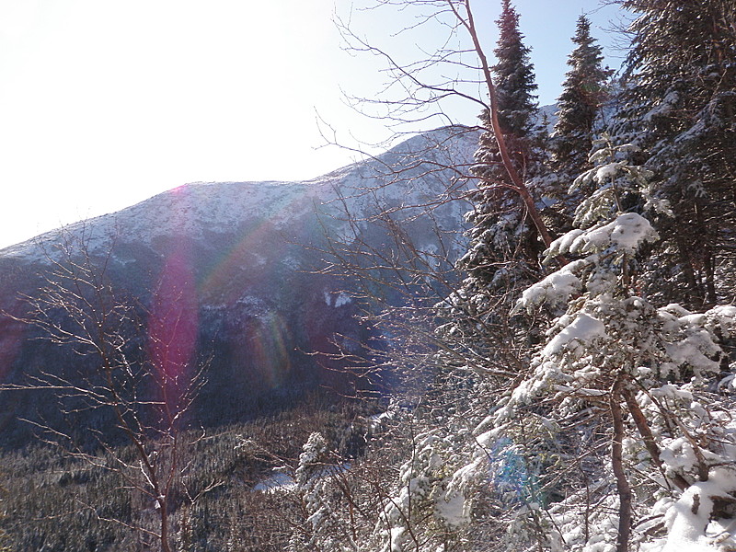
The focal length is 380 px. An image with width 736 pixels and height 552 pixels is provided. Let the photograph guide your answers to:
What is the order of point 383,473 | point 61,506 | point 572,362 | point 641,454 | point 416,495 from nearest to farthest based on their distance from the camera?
point 572,362
point 641,454
point 416,495
point 383,473
point 61,506

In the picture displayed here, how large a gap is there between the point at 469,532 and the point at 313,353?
7.68ft

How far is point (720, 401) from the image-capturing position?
144 inches

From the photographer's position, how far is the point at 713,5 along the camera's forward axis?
5.80 meters

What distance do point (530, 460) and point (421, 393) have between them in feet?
6.45

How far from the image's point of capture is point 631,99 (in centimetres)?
943

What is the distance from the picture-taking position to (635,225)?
6.93 feet

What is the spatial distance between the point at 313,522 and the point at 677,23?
14386 mm

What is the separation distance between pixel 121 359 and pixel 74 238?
123 centimetres

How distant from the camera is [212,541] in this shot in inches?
2030

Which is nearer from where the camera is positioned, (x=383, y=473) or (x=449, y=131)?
(x=449, y=131)

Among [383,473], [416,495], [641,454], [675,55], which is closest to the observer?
[641,454]

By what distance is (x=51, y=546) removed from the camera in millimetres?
55844

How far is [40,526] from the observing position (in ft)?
192

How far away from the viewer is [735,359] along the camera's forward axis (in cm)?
607

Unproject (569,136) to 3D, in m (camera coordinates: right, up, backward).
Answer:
(6.63, 4.58, -12.49)

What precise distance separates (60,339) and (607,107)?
14029 millimetres

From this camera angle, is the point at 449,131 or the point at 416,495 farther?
the point at 416,495

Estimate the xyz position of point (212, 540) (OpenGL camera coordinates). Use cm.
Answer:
(-2123, -3601, -5178)

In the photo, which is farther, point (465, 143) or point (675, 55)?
point (675, 55)

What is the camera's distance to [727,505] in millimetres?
2021

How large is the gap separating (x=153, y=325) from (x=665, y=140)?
402 inches

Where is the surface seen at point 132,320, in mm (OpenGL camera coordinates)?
(-2273, -431, -3678)
